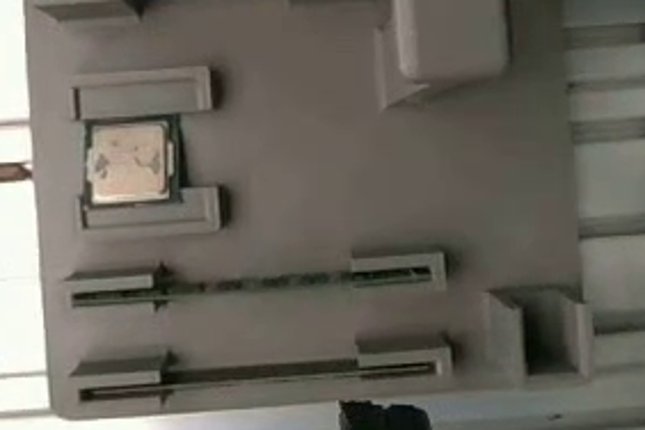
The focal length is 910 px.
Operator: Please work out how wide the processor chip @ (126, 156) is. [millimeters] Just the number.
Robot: 35
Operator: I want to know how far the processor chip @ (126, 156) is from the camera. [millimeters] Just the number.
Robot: 356
